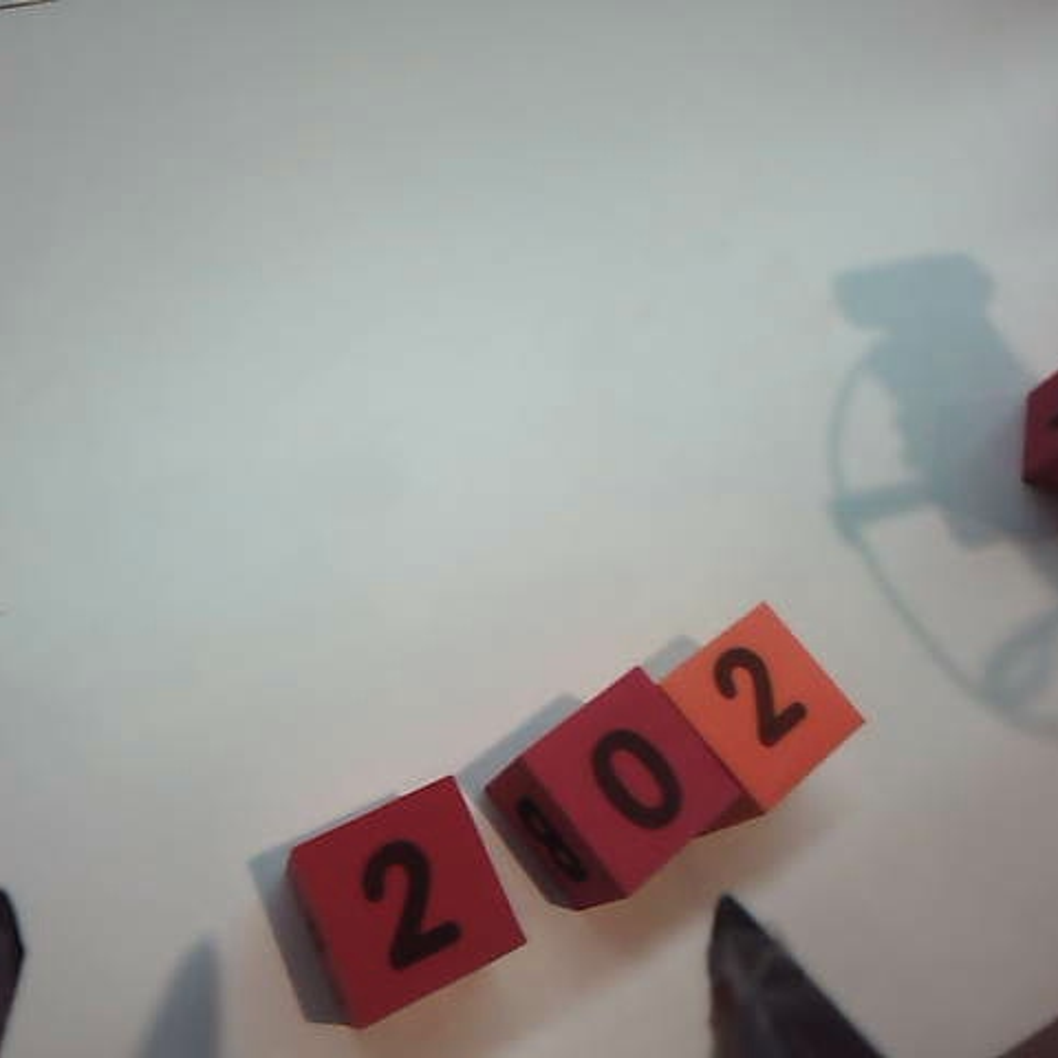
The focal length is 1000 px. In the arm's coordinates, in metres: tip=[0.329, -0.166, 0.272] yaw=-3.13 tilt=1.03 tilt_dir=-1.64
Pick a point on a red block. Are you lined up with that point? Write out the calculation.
Red block: pixel (397, 887)
Spot straight below the gripper: (310, 1045)
Error right in the picture ≈ 0.019 m
Error up in the picture ≈ 0.038 m
Picture right, in the arm's axes = (cos(yaw), sin(yaw)) = (cos(-3.13), sin(-3.13)) = (-1.000, -0.012)
Picture up, in the arm's axes = (-sin(yaw), cos(yaw)) = (0.012, -1.000)
Move = error right · picture right + error up · picture up = 0.019 · (-1.000, -0.012) + 0.038 · (0.012, -1.000) = (-0.019, -0.038) m
New position = tip + move = (0.329, -0.166) + (-0.019, -0.038) = (0.310, -0.204) m
Length of the move = √((-0.019)² + (-0.038)²) = 0.042 m
Lined up (within 0.02 m)? 0.042 ≥ 0.02, so no
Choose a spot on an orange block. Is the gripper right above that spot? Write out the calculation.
Orange block: pixel (754, 693)
Spot straight below the gripper: (310, 1045)
Error right in the picture ≈ 0.130 m
Error up in the picture ≈ 0.099 m
Picture right, in the arm's axes = (cos(yaw), sin(yaw)) = (cos(-3.13), sin(-3.13)) = (-1.000, -0.012)
Picture up, in the arm's axes = (-sin(yaw), cos(yaw)) = (0.012, -1.000)
Move = error right · picture right + error up · picture up = 0.130 · (-1.000, -0.012) + 0.099 · (0.012, -1.000) = (-0.129, -0.101) m
New position = tip + move = (0.329, -0.166) + (-0.129, -0.101) = (0.200, -0.267) m
Length of the move = √((-0.129)² + (-0.101)²) = 0.164 m
Lined up (within 0.02 m)? 0.164 ≥ 0.02, so no
